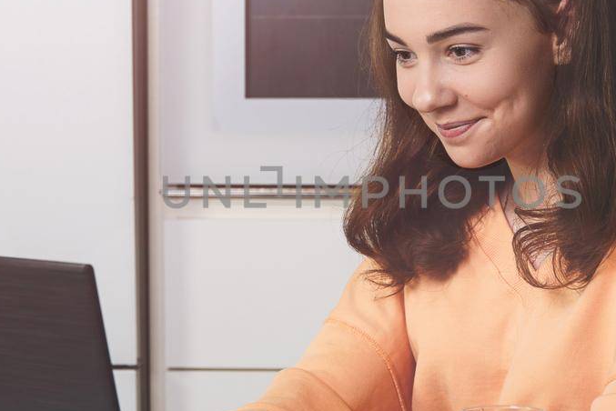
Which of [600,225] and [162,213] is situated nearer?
[600,225]

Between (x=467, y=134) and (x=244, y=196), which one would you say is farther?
(x=244, y=196)

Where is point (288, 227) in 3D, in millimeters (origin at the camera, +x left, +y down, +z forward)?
(29, 34, 2111)

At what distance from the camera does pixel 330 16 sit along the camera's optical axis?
2.11m

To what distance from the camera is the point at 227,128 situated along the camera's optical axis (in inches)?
83.4

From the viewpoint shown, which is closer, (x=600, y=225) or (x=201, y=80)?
(x=600, y=225)

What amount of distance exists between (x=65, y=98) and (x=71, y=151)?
0.08 m

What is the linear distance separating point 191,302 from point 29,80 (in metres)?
0.42

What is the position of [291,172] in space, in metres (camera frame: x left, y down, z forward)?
(0.02, -0.05, 2.12)

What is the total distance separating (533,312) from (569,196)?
0.11 meters

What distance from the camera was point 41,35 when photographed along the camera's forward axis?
2118 millimetres

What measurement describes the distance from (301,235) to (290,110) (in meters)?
0.19

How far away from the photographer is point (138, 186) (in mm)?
2123

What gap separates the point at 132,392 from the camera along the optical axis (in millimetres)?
2098

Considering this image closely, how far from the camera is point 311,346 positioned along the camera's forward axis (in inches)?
51.3

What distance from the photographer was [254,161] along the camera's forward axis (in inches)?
83.5

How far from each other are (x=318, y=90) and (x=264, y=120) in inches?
3.7

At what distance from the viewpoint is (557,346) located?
46.8 inches

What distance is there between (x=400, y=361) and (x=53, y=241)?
0.94 metres

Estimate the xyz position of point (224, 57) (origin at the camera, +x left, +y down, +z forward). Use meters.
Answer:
(0.13, -0.23, 2.10)

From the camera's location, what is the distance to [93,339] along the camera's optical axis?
0.75m
